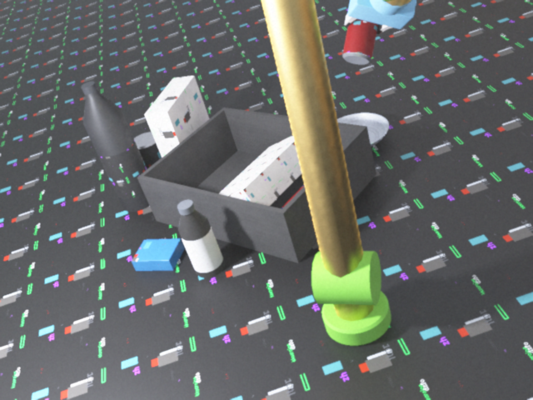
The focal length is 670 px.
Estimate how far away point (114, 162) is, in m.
1.477
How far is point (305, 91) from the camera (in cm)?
85.7
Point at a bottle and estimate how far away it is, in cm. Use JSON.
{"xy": [199, 241], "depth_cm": 123.8}
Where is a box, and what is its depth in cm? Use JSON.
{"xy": [158, 255], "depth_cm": 134.3}
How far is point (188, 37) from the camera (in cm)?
243.9
